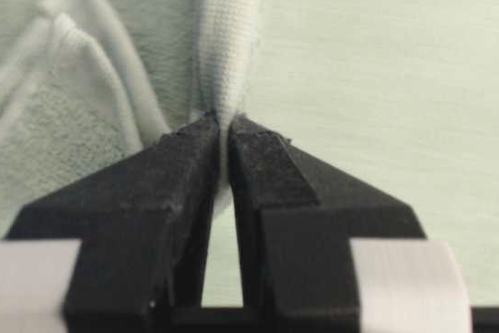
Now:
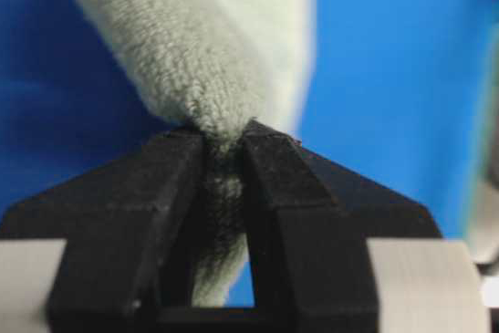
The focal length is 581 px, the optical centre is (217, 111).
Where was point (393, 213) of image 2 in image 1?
on the gripper
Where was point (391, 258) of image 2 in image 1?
on the gripper
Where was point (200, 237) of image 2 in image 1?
moved
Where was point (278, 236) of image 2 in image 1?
on the gripper
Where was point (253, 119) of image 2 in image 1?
moved
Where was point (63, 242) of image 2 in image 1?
on the gripper
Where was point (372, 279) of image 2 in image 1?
on the gripper
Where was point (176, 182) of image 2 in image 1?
on the gripper
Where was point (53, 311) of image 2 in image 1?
on the gripper
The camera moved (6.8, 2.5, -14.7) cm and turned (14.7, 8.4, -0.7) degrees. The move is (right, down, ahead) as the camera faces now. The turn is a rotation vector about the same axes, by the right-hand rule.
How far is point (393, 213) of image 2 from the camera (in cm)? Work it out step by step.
Match in image 1: it moves with the camera, so can't triangulate
Depth by eye: about 8.9 cm
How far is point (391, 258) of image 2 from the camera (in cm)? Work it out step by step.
Match in image 1: it moves with the camera, so can't triangulate
Depth by eye: about 7.5 cm
